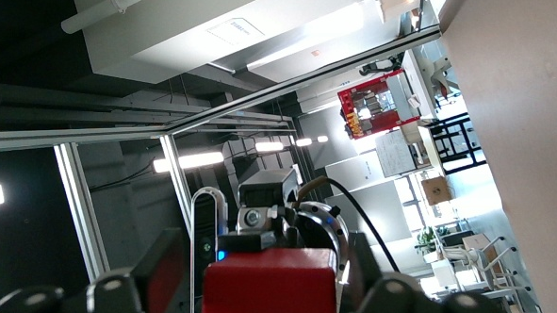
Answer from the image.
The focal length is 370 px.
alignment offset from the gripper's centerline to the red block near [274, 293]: Right 3 mm; down 32 mm.
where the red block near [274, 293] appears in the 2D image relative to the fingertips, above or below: Below.
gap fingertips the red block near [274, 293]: 36 mm.
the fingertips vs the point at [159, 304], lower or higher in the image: Higher.
